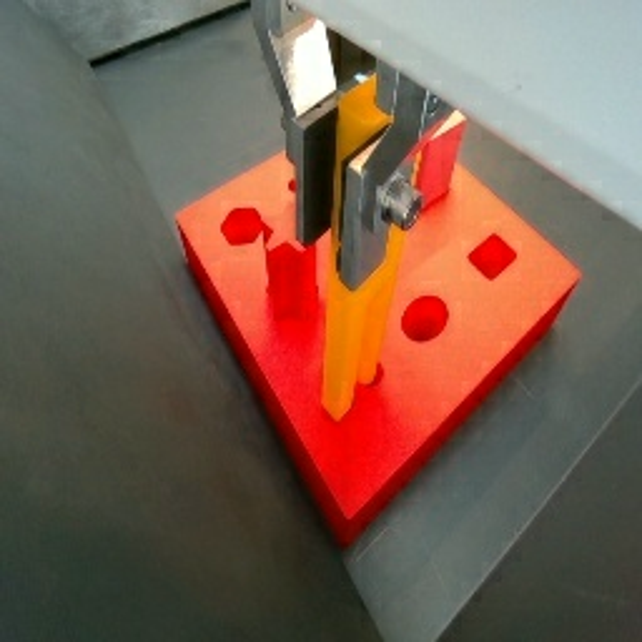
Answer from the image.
**Distance from camera to the spot at pixel (369, 327) minus distance to the spot at pixel (119, 505): what is it?**
41 millimeters.

**From the camera's point of view, which is nearer: the spot at pixel (377, 294) or the spot at pixel (417, 234)?**
The spot at pixel (377, 294).

**Depth comparison between the spot at pixel (111, 613) and the spot at pixel (394, 292): which is farther?**
The spot at pixel (394, 292).

